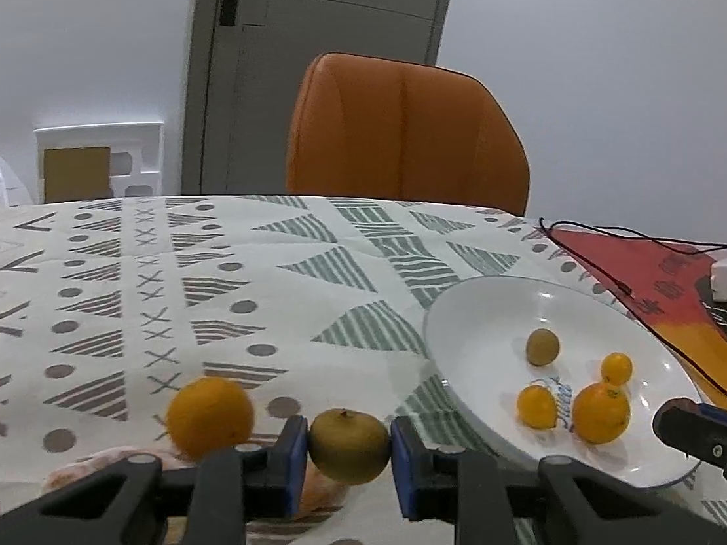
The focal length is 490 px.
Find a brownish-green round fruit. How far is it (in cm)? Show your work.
Pixel: (348, 445)
Edges: (340, 483), (356, 411)
Size in the image = √((356 - 340)² + (483 - 411)²) = 74 px
Actual size ≈ 2.1 cm
Depth = focal length · actual size / size in the image = 490 · 2.1 / 74 = 13.9 cm
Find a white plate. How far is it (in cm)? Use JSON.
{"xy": [475, 307], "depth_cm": 34.6}
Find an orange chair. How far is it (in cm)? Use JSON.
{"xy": [406, 131], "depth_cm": 83.2}
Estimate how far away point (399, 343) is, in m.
0.332
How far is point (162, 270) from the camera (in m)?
0.357
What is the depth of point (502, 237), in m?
0.537
